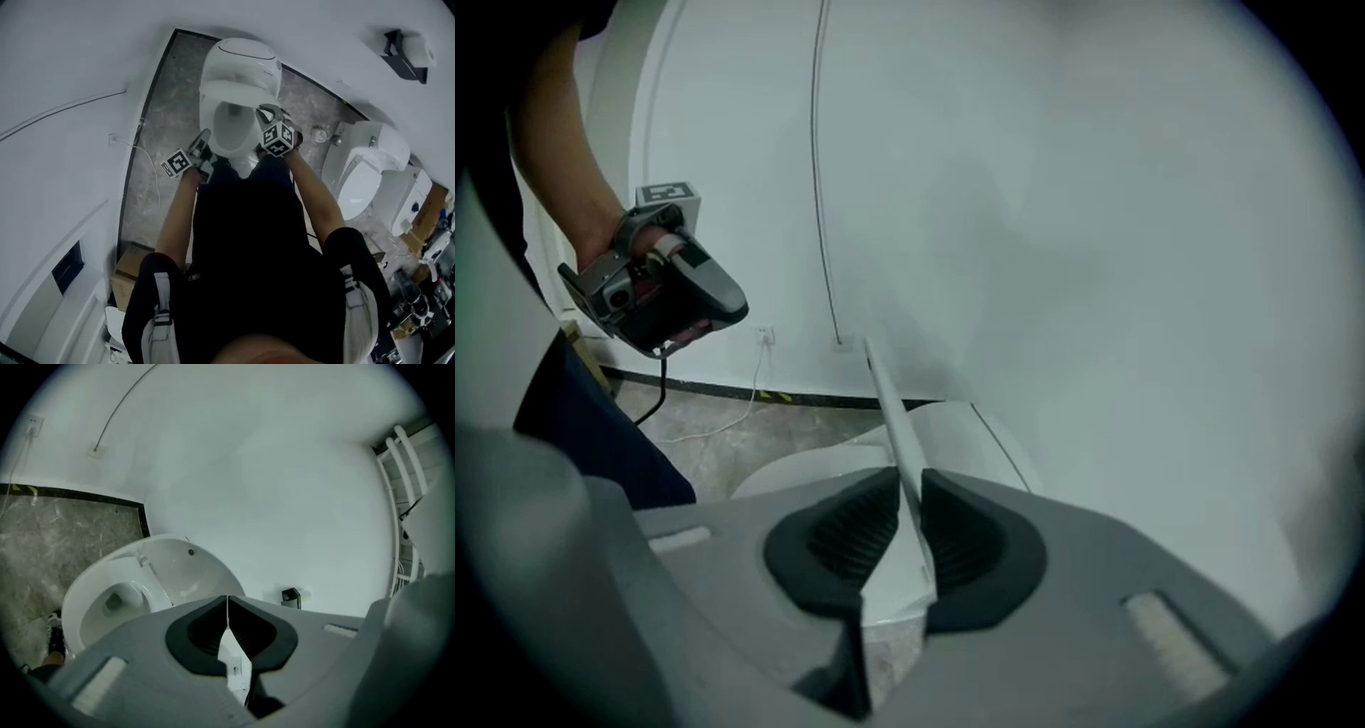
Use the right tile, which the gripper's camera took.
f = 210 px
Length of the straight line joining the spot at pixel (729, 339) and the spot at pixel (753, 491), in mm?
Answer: 766 mm
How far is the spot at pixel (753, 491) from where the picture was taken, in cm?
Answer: 35.6 cm
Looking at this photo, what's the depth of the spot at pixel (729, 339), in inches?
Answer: 31.9 in
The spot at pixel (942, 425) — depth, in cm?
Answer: 46.9 cm
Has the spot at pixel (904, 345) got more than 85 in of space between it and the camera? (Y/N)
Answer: N
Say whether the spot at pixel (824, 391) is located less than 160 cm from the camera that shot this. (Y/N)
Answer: Y
